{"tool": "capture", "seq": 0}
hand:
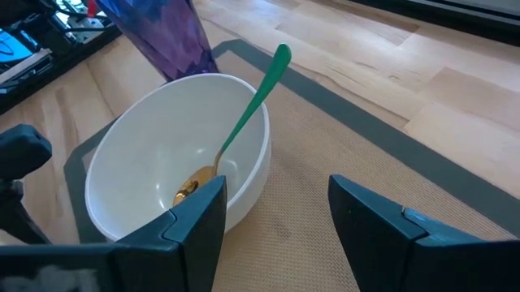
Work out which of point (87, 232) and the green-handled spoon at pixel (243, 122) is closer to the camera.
The green-handled spoon at pixel (243, 122)
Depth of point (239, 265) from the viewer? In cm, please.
20.5 centimetres
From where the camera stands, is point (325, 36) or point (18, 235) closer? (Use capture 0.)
Point (18, 235)
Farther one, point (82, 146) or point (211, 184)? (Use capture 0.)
Point (82, 146)
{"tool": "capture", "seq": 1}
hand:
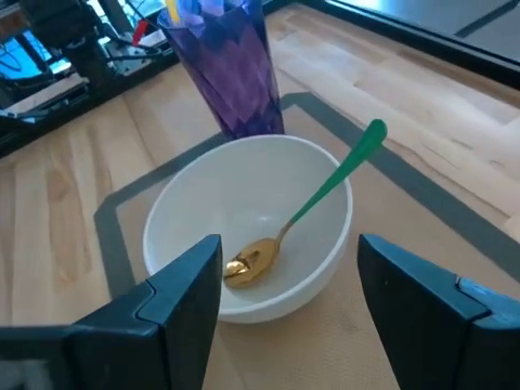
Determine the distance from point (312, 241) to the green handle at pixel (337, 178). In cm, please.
5.6 centimetres
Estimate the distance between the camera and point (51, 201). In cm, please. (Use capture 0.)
30.8 centimetres
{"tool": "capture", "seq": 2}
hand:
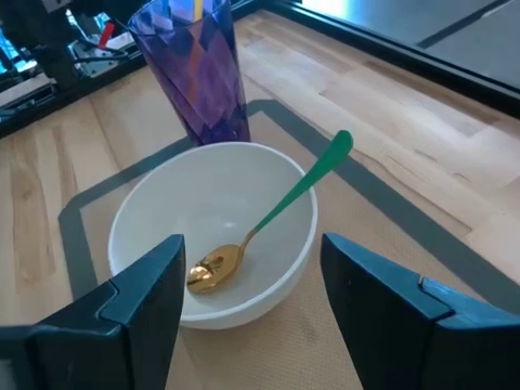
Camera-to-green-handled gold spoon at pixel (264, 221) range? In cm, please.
25.7 centimetres
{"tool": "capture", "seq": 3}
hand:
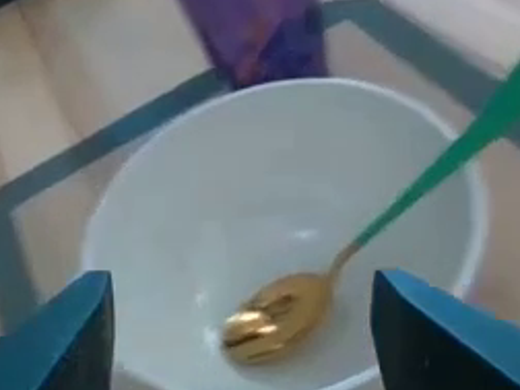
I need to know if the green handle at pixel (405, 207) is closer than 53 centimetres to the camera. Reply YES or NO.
YES
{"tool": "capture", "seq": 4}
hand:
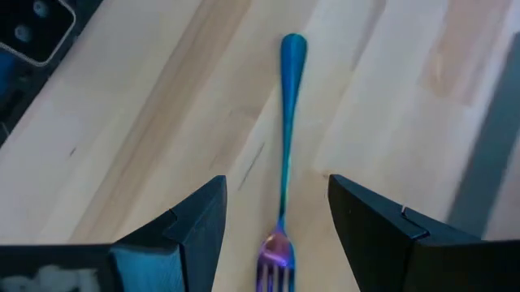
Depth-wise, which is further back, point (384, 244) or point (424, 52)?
Point (424, 52)
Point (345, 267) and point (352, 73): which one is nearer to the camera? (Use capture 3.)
Point (345, 267)
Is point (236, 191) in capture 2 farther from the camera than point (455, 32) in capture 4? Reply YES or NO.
YES
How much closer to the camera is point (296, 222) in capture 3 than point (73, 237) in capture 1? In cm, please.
8.1 centimetres
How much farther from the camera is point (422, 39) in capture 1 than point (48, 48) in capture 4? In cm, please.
25.4 centimetres
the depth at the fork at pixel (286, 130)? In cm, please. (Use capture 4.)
17.8 centimetres
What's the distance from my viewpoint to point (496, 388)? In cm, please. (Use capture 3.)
7.4 centimetres
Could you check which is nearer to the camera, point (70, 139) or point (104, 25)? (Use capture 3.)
Point (70, 139)
